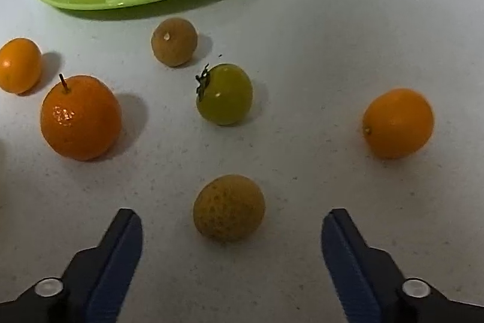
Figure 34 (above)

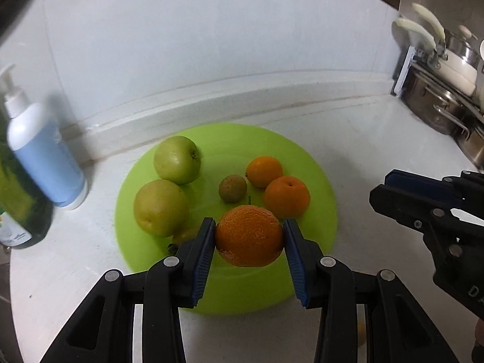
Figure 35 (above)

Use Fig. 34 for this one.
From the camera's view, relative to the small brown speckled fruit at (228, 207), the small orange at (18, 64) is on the left.
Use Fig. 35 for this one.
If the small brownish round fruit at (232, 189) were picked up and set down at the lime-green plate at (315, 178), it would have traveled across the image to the right.
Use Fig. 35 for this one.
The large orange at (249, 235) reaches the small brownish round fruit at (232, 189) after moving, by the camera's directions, 16 mm left, 16 mm up and 91 mm forward.
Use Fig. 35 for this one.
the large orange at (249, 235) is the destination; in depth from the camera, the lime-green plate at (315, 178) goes closer
